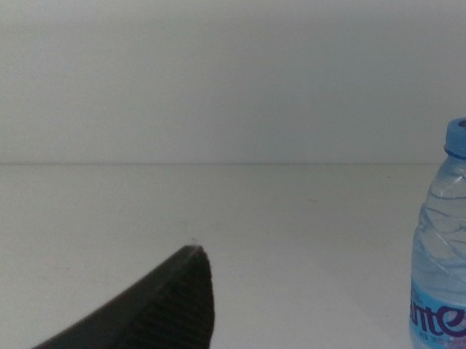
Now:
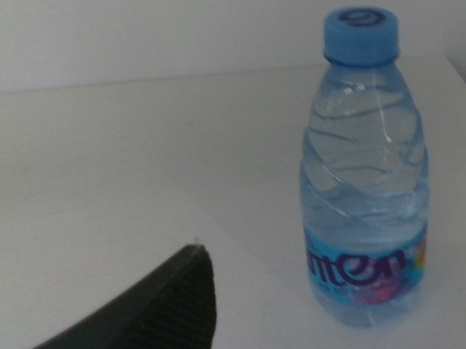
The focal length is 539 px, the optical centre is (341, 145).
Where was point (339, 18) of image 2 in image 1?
[459, 124]
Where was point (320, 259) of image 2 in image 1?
[423, 310]
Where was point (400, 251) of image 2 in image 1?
out of view
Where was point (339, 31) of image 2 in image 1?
[458, 133]
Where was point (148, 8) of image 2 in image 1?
[289, 105]
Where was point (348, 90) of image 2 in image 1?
[460, 177]
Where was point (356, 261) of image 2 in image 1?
[454, 313]
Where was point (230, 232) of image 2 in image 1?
[343, 289]
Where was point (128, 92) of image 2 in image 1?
[262, 170]
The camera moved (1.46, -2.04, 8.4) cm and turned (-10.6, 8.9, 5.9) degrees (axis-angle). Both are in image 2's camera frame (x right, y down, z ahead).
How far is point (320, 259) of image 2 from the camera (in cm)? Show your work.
Match in image 1: (423, 310)
Lens distortion: small
Without the rotation = (423, 310) rotated by (10.6, -8.9, -5.9) degrees = (348, 200)
Disparity in y = 200 - 259 = -59 px
Pixels from centre = 200 - 145 = 55 px
Depth = (focal length · move down - pixels from centre · move ahead) / disparity = (539 · (-2.04) - 55 · 8.4) / (-59) = (-1099.56 - 462) / (-59) = -1561.56 / (-59) = 26.5 cm
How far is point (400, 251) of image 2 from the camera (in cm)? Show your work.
Match in image 1: out of view, so can't triangulate
Depth by eye ≈ 25.4 cm
